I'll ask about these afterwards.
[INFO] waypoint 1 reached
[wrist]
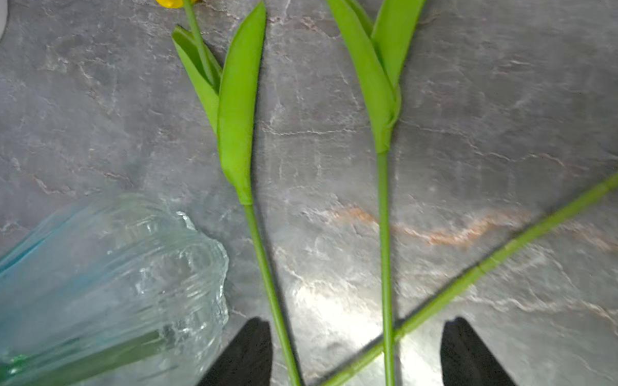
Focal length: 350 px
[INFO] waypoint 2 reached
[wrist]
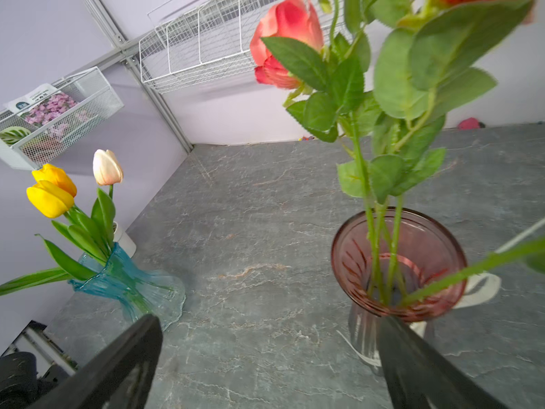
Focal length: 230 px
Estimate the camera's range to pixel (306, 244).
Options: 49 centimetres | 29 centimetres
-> 49 centimetres
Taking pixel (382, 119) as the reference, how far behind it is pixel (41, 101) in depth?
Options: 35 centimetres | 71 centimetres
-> 35 centimetres
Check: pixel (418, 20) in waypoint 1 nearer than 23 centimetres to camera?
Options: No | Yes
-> Yes
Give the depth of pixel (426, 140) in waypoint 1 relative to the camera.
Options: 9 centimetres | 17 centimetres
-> 17 centimetres
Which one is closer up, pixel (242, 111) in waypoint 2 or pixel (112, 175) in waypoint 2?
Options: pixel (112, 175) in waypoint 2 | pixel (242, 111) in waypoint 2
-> pixel (112, 175) in waypoint 2
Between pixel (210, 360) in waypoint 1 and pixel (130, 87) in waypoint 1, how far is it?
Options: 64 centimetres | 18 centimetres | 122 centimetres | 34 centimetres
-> 18 centimetres
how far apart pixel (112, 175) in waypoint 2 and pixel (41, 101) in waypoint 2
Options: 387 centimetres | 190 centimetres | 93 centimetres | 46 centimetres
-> 46 centimetres
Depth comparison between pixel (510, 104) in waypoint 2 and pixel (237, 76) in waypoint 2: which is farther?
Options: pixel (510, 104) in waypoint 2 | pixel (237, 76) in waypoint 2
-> pixel (237, 76) in waypoint 2
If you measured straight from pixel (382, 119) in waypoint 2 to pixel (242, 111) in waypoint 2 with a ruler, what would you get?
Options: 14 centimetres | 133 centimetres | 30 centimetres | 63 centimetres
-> 63 centimetres
